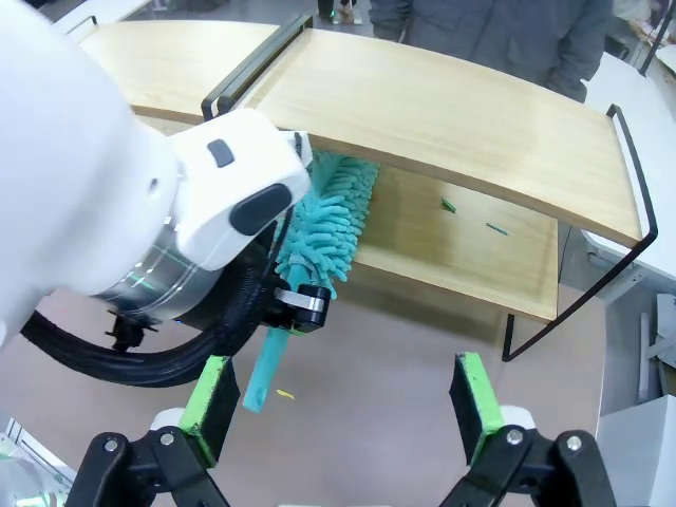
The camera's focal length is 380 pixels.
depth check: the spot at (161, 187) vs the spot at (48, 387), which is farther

The spot at (48, 387).

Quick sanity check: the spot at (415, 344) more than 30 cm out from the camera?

Yes.

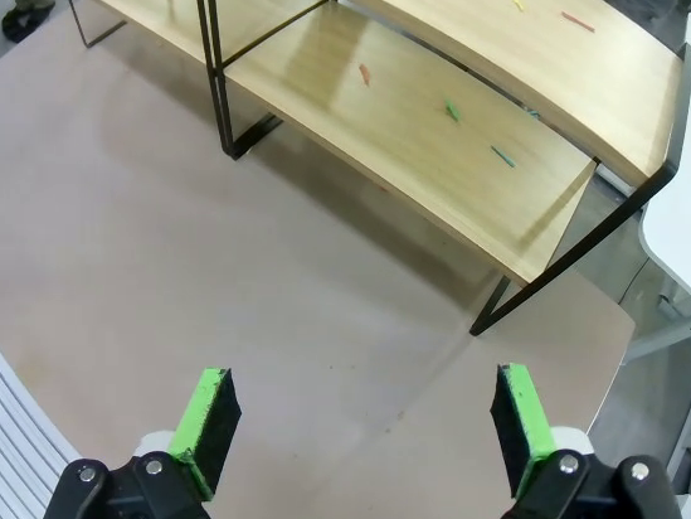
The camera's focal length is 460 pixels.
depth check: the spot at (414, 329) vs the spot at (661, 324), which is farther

The spot at (661, 324).

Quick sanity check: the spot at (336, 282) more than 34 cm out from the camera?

Yes.

